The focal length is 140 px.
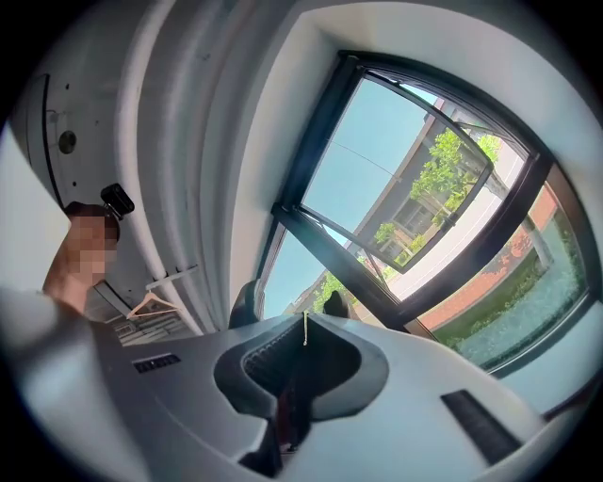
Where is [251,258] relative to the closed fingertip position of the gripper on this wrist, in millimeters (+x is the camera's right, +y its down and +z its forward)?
(-394, 49, 919)

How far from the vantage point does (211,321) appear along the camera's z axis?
1715 millimetres

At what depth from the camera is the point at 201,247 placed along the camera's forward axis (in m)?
0.874

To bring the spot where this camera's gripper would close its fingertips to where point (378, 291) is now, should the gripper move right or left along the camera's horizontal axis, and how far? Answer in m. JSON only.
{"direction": "right", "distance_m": 0.329}

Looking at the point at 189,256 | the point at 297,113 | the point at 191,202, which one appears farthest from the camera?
the point at 189,256

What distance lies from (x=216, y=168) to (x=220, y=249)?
1.742 ft

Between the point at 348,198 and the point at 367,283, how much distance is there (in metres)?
0.433

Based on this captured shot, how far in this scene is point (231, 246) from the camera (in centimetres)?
77.8

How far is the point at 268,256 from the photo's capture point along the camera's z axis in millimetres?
1090

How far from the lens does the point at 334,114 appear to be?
18.70 inches

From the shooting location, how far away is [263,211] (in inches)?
30.81

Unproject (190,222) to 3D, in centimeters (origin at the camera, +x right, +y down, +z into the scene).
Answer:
(-67.0, -13.1, 70.3)

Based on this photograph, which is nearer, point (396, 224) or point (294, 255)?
point (396, 224)

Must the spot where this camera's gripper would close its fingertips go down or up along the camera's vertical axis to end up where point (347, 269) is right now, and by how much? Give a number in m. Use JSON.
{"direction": "down", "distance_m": 0.061}

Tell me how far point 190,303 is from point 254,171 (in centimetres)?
141.7

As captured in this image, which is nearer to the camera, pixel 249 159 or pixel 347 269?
pixel 249 159

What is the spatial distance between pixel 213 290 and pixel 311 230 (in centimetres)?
129.3

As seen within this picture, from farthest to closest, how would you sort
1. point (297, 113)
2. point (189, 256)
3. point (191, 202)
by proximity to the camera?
point (189, 256), point (191, 202), point (297, 113)

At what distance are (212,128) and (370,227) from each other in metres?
0.955

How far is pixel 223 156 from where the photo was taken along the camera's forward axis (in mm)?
590

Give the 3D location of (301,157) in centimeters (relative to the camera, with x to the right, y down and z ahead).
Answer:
(-1.7, -42.7, 63.1)

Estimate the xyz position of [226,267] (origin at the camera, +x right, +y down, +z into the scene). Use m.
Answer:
(-0.555, 0.164, 0.932)

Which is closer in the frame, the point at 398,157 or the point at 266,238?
the point at 398,157

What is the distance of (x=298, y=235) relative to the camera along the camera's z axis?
74.8 centimetres

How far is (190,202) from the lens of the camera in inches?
24.80

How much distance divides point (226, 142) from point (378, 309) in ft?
3.485

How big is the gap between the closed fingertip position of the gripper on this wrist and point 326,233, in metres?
0.625
